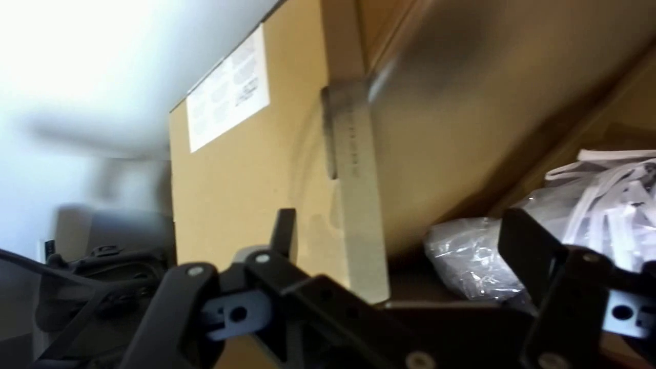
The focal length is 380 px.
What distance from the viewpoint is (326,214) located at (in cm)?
17.9

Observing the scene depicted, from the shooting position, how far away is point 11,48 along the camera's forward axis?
1108 millimetres

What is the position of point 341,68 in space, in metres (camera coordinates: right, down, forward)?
(0.005, -0.056, 0.182)

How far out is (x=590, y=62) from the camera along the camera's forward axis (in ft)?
0.946

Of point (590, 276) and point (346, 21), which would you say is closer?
point (590, 276)

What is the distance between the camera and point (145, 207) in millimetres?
1902

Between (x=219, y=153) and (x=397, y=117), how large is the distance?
12.8 centimetres

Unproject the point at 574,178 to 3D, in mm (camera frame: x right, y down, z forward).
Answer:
(201, -6, 309)

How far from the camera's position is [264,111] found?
221mm

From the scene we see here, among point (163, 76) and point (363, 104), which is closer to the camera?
point (363, 104)

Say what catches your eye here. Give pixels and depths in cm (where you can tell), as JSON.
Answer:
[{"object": "clear plastic bag", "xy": [472, 256]}, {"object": "black case", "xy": [107, 292], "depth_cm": 99.8}]

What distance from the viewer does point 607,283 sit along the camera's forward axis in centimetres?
10.4

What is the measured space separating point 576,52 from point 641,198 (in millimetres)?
109

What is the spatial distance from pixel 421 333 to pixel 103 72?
1500 millimetres

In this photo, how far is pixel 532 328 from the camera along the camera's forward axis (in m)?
0.081

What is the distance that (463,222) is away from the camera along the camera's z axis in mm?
365

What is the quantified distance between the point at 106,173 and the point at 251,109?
1692 millimetres

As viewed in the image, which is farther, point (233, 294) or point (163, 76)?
point (163, 76)
